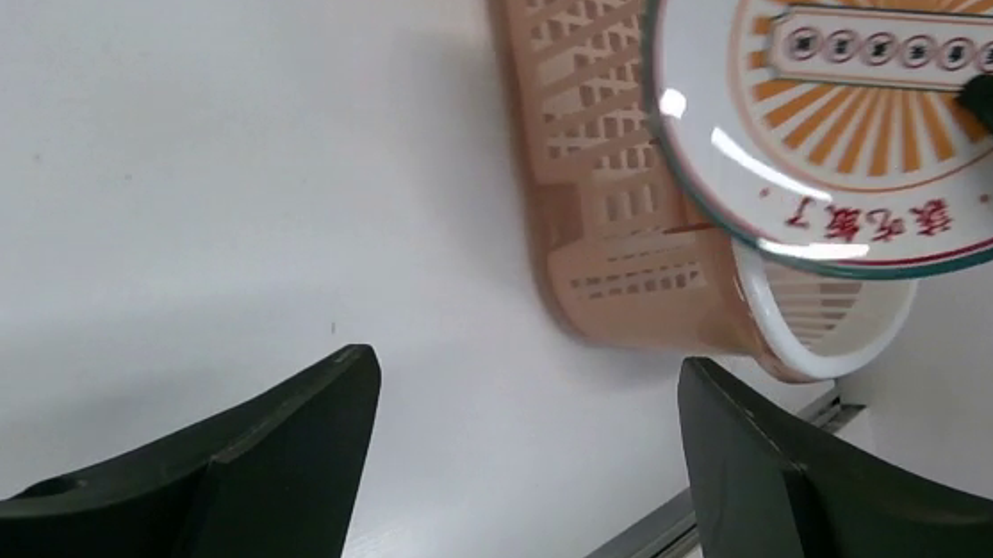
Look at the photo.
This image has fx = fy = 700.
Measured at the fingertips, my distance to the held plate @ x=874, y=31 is 0.187 m.
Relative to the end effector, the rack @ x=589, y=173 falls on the right.
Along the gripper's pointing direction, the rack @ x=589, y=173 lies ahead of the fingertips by 0.221 m.
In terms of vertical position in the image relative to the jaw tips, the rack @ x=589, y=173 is further up.
